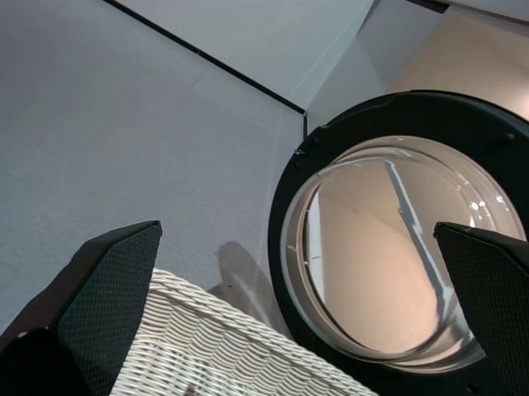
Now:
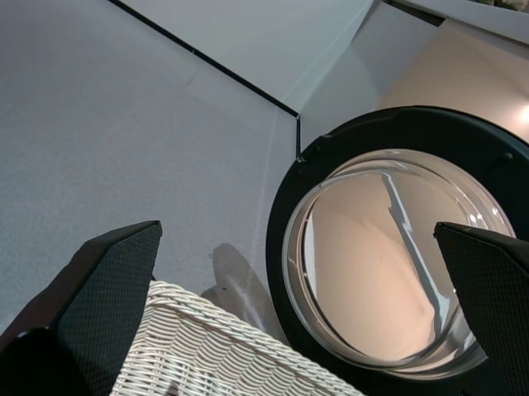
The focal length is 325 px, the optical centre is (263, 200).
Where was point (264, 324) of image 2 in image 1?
[271, 321]
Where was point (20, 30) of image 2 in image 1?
[27, 38]
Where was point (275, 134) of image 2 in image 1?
[281, 131]
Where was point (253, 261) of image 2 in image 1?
[259, 258]
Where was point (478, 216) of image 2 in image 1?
[481, 203]
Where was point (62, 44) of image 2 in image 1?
[67, 50]
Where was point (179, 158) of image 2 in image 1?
[184, 158]
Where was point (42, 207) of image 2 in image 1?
[48, 208]
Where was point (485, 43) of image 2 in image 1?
[491, 27]
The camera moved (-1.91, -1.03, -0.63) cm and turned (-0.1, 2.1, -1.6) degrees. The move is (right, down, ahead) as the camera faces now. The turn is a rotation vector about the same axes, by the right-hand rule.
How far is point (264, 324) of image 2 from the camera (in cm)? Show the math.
Same point in image 1: (271, 321)
Lens distortion: small
Without the rotation = (271, 321) rotated by (0.1, -2.1, 1.6) degrees = (256, 320)
Parallax in x = 256 - 264 = -8 px, too small to triangulate
Estimated depth ≈ 76.9 cm
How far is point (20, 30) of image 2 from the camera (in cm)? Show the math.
Same point in image 1: (27, 38)
Lens distortion: small
Without the rotation = (27, 38) rotated by (0.1, -2.1, 1.6) degrees = (13, 26)
Parallax in x = 13 - 20 = -7 px, too small to triangulate
Estimated depth ≈ 101.2 cm
